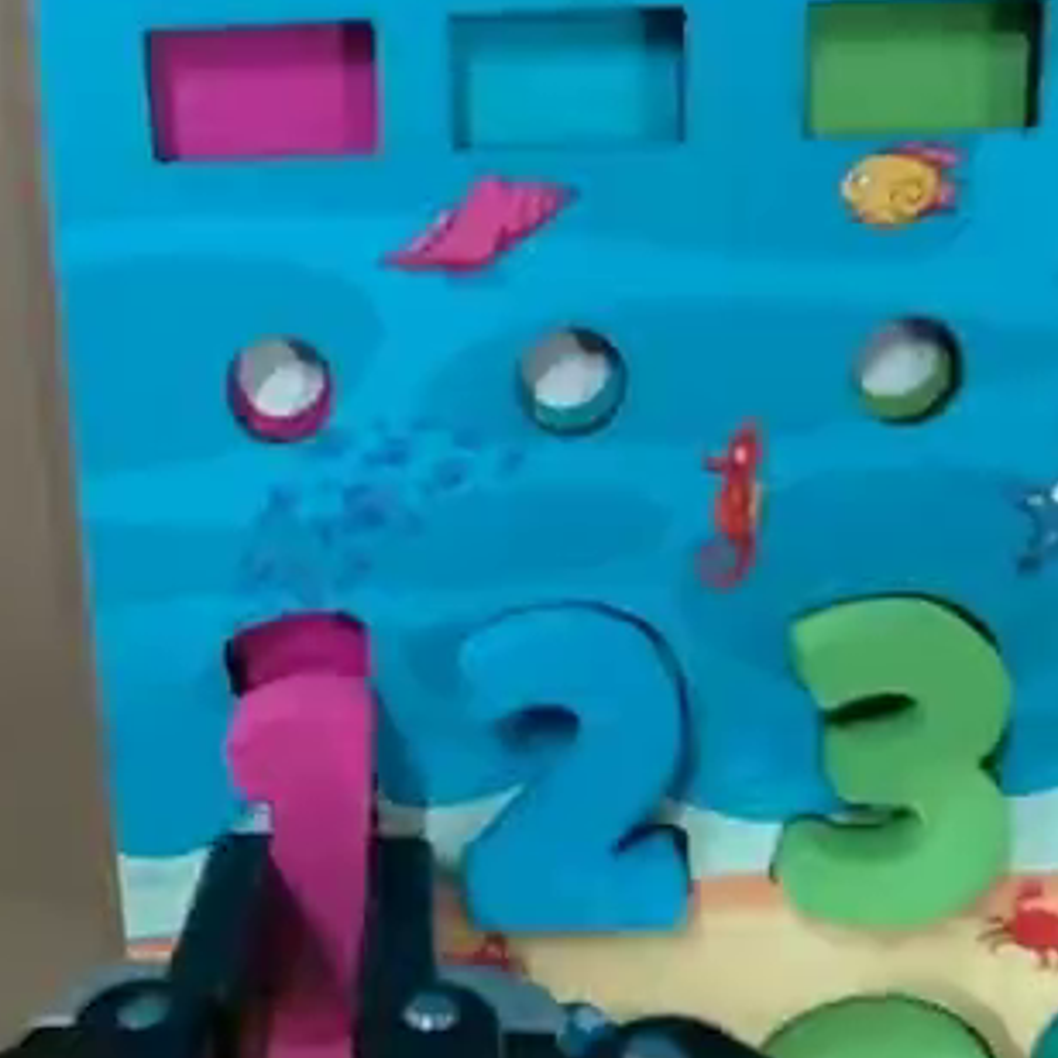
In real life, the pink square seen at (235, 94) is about 1.0 inches long.
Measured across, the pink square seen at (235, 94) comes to 0.5 inches.
